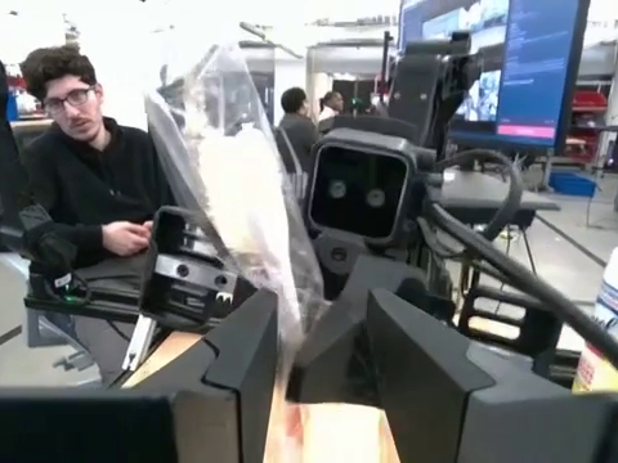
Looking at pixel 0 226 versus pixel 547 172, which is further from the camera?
pixel 547 172

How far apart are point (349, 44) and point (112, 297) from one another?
463.9cm

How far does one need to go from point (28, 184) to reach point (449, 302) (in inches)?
27.34

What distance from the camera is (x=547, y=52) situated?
78.7 centimetres

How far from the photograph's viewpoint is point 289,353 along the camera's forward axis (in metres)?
0.11

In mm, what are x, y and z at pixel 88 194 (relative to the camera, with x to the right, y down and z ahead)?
(-695, -116, 1267)

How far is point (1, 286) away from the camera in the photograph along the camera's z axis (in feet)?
8.35

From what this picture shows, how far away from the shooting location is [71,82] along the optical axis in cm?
109.7

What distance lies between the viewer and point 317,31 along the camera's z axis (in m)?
4.70

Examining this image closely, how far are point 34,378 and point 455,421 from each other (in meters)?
2.11

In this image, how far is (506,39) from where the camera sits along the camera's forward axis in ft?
2.91

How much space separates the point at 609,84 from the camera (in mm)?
4992

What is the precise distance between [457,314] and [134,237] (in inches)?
47.20

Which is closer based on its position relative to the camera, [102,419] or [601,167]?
[102,419]

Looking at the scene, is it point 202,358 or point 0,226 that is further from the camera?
point 0,226

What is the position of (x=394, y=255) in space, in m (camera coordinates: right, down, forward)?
(0.040, 0.011, 0.198)

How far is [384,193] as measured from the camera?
0.20m

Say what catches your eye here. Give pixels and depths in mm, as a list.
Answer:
- seated person [97,181]: 1276 mm
